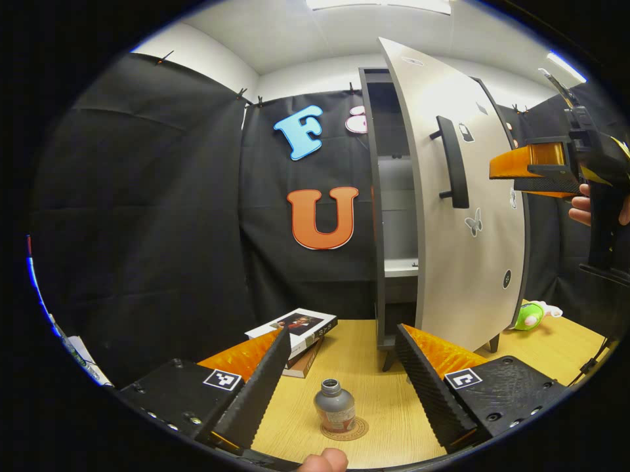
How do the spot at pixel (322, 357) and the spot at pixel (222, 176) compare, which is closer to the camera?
the spot at pixel (322, 357)
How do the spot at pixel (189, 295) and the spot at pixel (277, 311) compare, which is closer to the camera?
the spot at pixel (189, 295)
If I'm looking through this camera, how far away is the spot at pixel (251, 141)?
98.3 centimeters
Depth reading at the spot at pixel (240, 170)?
96.1 centimeters
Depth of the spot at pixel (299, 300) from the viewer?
89.0 centimeters
